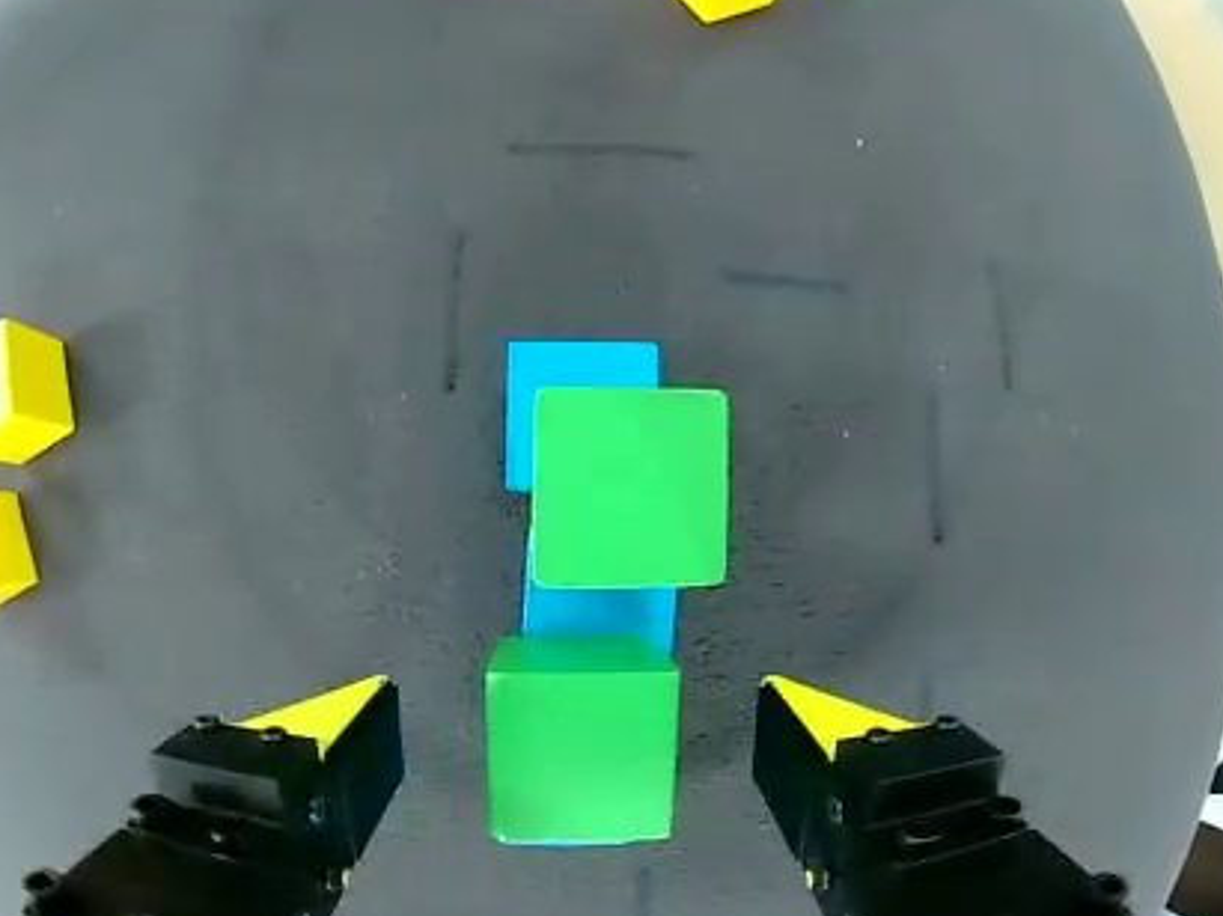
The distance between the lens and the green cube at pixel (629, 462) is 9 cm.
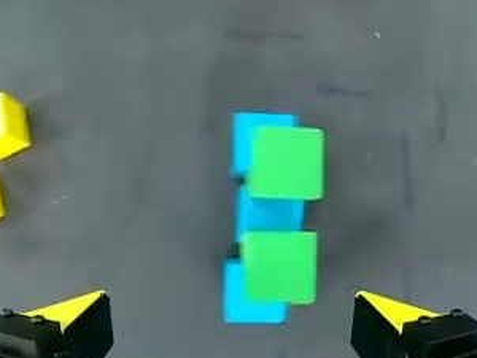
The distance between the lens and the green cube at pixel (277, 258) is 14 cm.
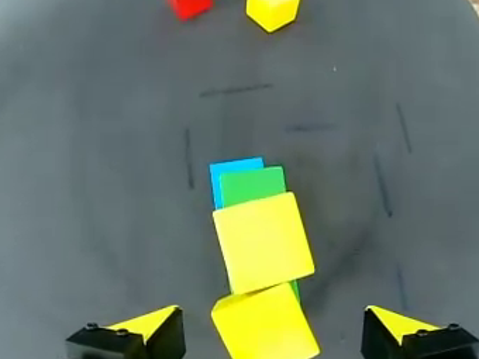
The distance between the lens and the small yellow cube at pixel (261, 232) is 10 cm.
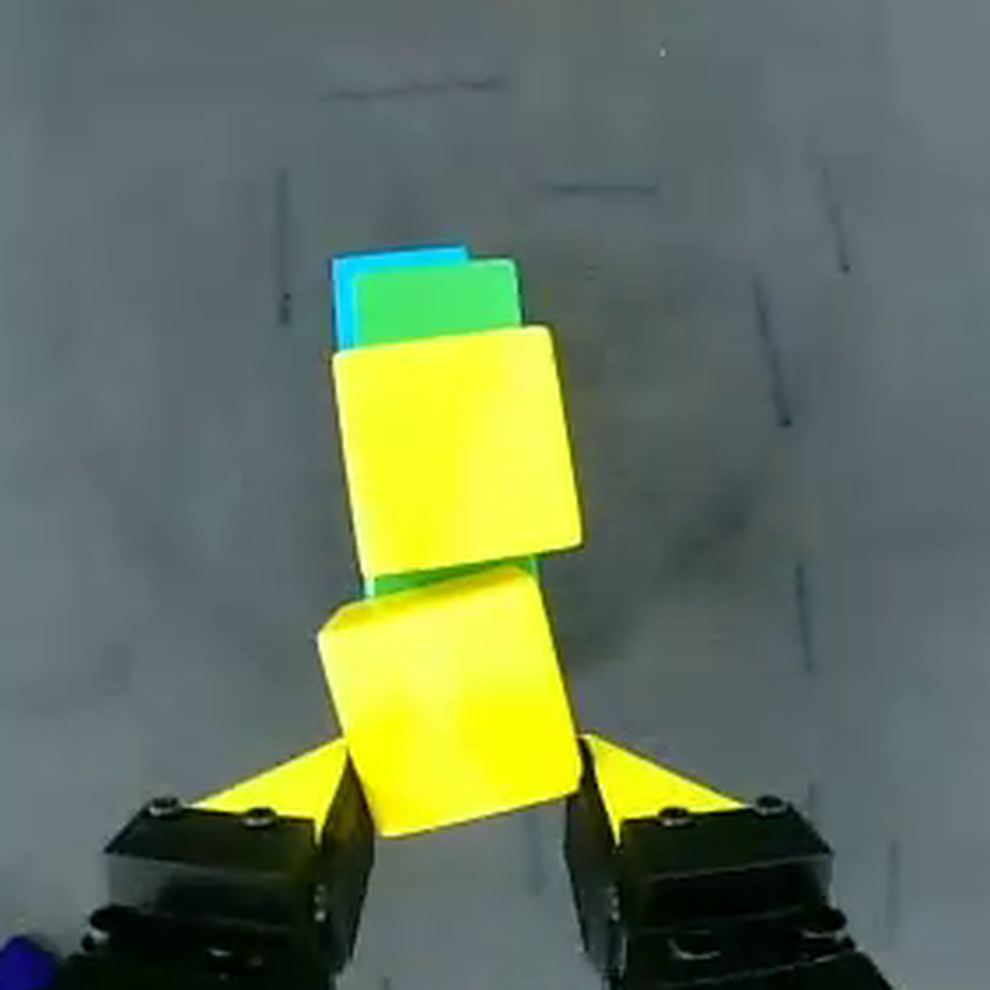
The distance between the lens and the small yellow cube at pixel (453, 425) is 10 cm.
